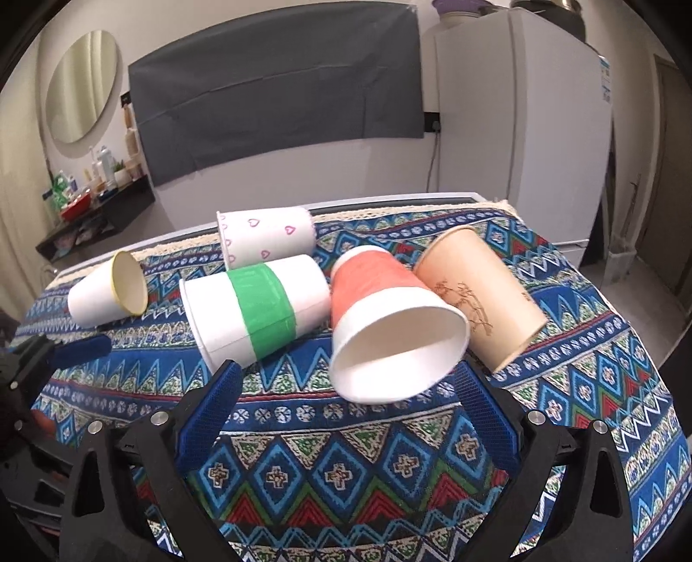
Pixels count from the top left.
Between pixel <180, 368> and pixel <414, 176>, the object deeper in the scene is pixel <414, 176>.
The photo places pixel <318, 322> at a depth of 18.1 centimetres.
The direct distance between pixel <270, 447> and pixel <372, 164> works out to 102.9 centimetres.
In terms of distance to the camera, between pixel <354, 387> and pixel <372, 164> the larger belongs to pixel <372, 164>.
